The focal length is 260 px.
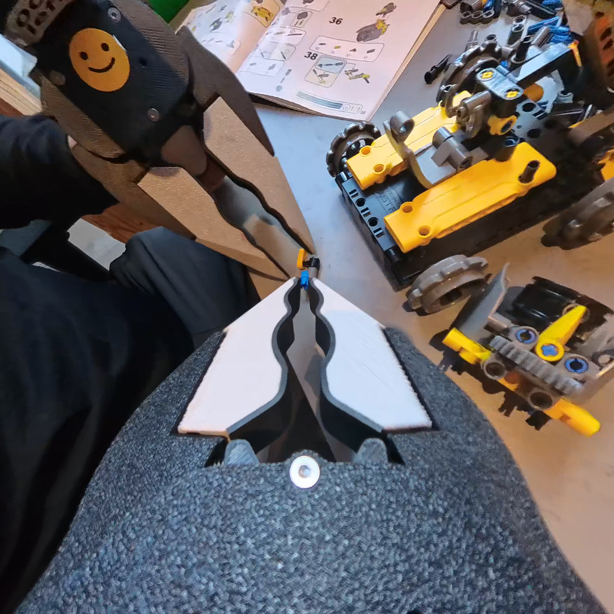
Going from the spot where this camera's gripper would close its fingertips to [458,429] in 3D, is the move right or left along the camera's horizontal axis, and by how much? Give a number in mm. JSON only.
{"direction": "right", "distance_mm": 38}

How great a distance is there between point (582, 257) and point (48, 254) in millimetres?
613

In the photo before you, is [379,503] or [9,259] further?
[9,259]

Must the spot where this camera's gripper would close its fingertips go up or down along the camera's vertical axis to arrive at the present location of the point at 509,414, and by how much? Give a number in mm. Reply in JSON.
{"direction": "down", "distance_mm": 67}

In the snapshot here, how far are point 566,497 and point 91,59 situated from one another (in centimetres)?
29.6

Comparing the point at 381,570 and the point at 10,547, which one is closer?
the point at 381,570

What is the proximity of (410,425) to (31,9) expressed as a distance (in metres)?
0.200

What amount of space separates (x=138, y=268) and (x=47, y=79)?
31.0 cm

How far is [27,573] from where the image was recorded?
173 mm

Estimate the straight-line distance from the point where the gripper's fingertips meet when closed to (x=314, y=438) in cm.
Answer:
9.7

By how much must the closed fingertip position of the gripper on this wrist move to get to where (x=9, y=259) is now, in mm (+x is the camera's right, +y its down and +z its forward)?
(-285, -31, 95)

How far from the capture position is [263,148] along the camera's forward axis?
15.2 centimetres

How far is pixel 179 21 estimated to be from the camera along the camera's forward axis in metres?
0.380

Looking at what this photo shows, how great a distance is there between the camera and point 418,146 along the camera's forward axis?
141mm

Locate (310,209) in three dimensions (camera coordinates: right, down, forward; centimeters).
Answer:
(0.3, -7.6, 20.2)

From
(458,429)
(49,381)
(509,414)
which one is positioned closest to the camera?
(458,429)

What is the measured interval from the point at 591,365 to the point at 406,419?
8.7cm

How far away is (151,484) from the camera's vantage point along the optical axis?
0.174ft

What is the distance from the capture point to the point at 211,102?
0.143 metres

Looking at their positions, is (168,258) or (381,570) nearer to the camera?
(381,570)

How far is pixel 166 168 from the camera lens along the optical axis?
0.476 ft

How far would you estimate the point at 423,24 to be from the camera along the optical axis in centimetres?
21.3

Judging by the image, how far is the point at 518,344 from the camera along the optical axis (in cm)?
9.5

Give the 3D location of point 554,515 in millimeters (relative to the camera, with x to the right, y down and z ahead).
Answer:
(106, 90, 111)

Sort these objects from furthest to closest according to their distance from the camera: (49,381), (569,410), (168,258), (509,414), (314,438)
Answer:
1. (168,258)
2. (49,381)
3. (314,438)
4. (509,414)
5. (569,410)

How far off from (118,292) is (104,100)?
23.4 centimetres

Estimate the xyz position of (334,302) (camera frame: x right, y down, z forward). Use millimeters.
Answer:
(12, -2, 113)
